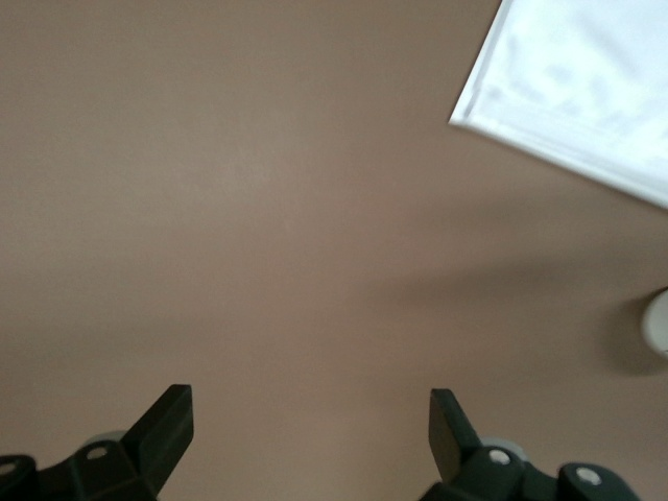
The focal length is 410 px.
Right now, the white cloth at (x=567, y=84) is 43.3 centimetres from the gripper tips.
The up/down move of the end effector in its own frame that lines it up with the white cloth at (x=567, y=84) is 21.8 centimetres up.
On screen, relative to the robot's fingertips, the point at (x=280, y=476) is lower.
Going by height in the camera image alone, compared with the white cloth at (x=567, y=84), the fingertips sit lower.
